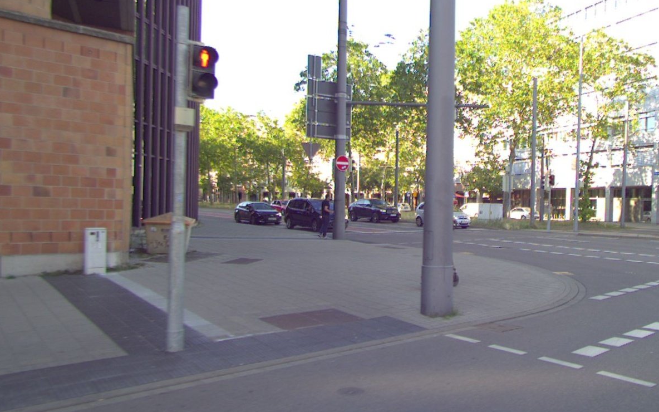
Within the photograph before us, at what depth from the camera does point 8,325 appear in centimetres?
702

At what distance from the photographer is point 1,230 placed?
10466 mm

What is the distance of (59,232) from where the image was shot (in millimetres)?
10992

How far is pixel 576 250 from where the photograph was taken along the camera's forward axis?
18273mm

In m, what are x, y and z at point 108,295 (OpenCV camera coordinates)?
(-3.27, 1.30, 8.79)

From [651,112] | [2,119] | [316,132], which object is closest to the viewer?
[2,119]

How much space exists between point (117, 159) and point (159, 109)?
1103 centimetres

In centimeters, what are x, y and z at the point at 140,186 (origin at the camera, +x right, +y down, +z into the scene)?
(-657, -67, 2057)

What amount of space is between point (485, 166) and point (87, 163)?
210 feet

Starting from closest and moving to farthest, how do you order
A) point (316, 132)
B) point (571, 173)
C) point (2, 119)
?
point (2, 119), point (316, 132), point (571, 173)

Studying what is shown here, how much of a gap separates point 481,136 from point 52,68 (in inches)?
1675

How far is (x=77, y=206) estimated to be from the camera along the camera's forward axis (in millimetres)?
11163

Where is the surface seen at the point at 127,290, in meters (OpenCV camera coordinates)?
(-3.13, 1.29, 9.16)

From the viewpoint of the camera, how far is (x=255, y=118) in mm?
62971

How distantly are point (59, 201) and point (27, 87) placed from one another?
2.01 metres

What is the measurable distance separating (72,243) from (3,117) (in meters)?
2.40

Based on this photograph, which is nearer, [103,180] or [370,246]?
[103,180]

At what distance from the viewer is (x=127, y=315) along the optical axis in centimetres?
749

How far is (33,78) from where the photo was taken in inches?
423

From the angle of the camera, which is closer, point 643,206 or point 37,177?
point 37,177

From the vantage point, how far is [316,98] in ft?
74.5

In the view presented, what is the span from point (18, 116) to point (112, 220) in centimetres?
236

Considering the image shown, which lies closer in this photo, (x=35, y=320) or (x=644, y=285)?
(x=35, y=320)
